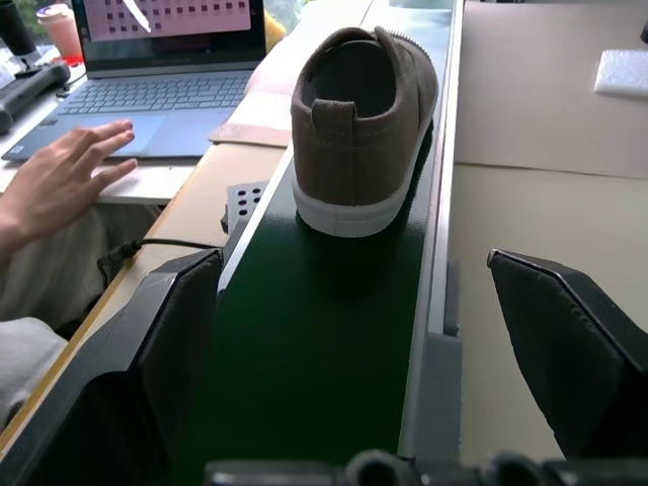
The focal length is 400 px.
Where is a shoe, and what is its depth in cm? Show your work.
Position in the image: (356, 181)
Edge pixels: (321, 230), (387, 32)
Size in pixels = √((387 - 321)² + (230 - 32)²) = 209 px
Real size ≈ 8.3 cm
Depth = focal length × real size / size in pixels = 400 × 8.3 / 209 = 15.9 cm
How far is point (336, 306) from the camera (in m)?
0.15
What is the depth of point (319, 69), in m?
0.15
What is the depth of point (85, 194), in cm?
40.7
